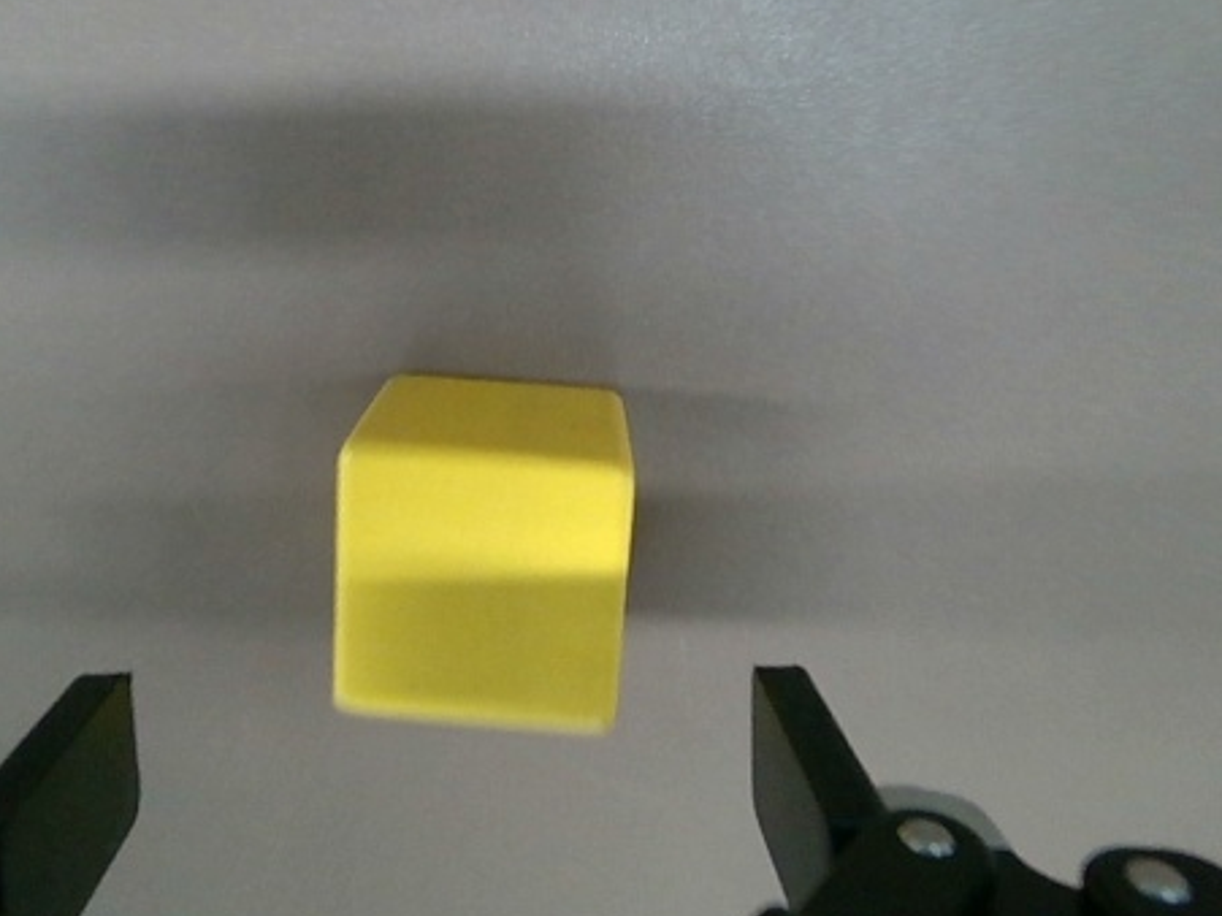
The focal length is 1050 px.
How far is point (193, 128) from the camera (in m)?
0.210
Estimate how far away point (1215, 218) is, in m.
0.202
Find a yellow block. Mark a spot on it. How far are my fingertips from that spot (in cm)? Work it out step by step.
Where the fingertips would meet: pixel (444, 689), depth: about 16.4 cm
Yellow block: pixel (486, 491), depth: about 17.7 cm
Forward = object depth - fingertip depth = 17.7 - 16.4 = 1.3 cm
Right of the fingertips: about 0.6 cm
Down from the fingertips: about -2.9 cm
Distance = sqrt(forward^2 + right^2 + down^2) = sqrt(1.3^2 + 0.6^2 + (-2.9)^2) = 3.2 cm
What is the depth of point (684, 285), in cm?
21.0
